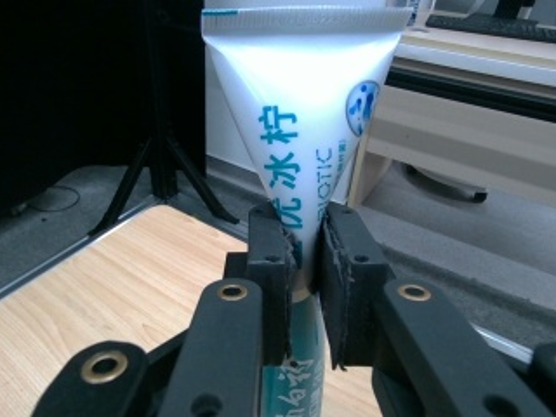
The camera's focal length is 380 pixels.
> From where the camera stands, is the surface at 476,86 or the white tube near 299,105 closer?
the white tube near 299,105
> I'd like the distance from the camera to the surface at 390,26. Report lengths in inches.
roughly 3.2 in
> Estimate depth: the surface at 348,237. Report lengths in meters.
roughly 0.086 m
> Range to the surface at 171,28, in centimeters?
roughly 127.4 cm
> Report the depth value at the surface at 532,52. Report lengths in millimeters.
roughly 1033 mm
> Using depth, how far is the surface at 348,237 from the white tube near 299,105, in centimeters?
roughly 3.1 cm
